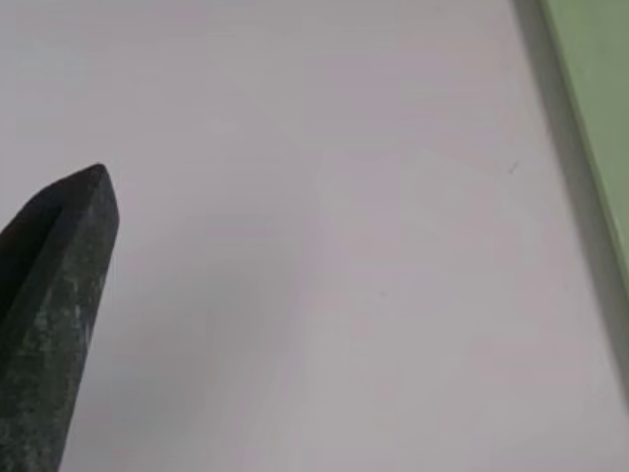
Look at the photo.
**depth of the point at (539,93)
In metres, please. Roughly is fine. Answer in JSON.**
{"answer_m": 0.31}

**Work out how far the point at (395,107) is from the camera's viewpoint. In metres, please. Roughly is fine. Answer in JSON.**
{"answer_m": 0.31}

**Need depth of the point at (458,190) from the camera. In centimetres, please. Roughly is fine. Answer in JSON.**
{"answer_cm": 31}

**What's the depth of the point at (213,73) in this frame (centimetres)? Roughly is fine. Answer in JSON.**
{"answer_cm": 32}

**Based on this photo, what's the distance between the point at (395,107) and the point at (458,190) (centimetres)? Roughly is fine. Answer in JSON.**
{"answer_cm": 3}

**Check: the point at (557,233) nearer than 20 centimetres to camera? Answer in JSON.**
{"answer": false}

